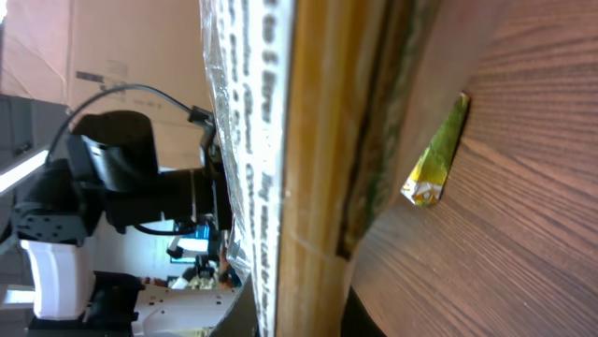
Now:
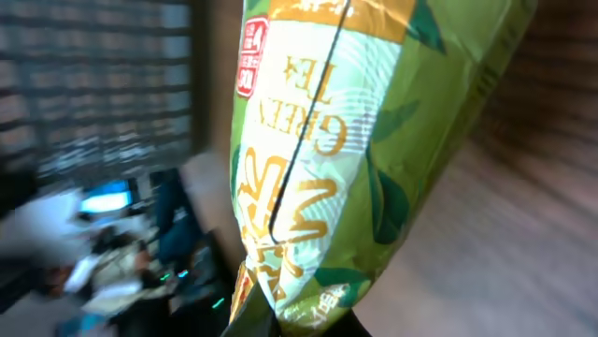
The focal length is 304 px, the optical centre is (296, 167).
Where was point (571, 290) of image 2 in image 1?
[552, 214]
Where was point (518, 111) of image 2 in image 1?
[532, 147]
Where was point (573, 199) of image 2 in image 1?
[552, 178]
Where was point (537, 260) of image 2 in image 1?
[540, 205]
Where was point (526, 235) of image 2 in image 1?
[536, 196]
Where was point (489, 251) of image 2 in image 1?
[521, 207]
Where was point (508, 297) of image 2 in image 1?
[529, 226]
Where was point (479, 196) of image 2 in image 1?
[517, 183]
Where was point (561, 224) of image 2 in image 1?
[548, 188]
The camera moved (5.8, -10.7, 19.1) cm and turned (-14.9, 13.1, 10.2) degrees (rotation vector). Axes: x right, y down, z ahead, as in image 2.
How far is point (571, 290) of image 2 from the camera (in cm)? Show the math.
Same point in image 1: (552, 214)
Lens distortion: small
With the camera's turn undone = (552, 214) rotated by (14.9, -13.1, -10.2) degrees = (450, 99)
Disparity in y = 99 − 290 = -191 px
Pixels from centre = 99 − 167 = -68 px
Depth = (focal length × move down − pixels from centre × move ahead) ÷ disparity = (304 × (-10.7) − (-68) × 19.1) ÷ (-191) = (-3252.8 − (-1298.8)) ÷ (-191) = -1954 ÷ (-191) = 10.2 cm
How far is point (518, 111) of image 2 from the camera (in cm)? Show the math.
Same point in image 1: (532, 147)
Lens distortion: small
With the camera's turn undone = (532, 147) rotated by (14.9, -13.1, -10.2) degrees = (434, 39)
Disparity in x = 434 − 518 = -84 px
Pixels from centre = 434 − 296 = 138 px
Depth = (focal length × move right − pixels from centre × move ahead) ÷ disparity = (304 × 5.8 − 138 × 19.1) ÷ (-84) = (1763.2 − 2635.8) ÷ (-84) = -872.6 ÷ (-84) = 10.4 cm
